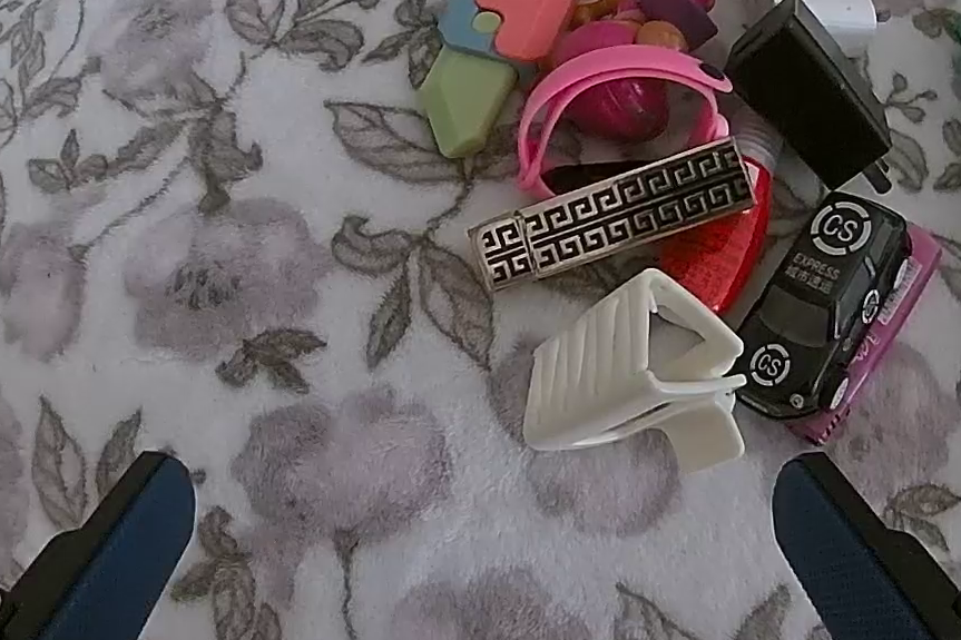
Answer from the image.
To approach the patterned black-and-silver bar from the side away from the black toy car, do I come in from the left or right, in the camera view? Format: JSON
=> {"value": "left"}
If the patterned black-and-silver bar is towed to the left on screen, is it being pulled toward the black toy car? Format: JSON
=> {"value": "no"}
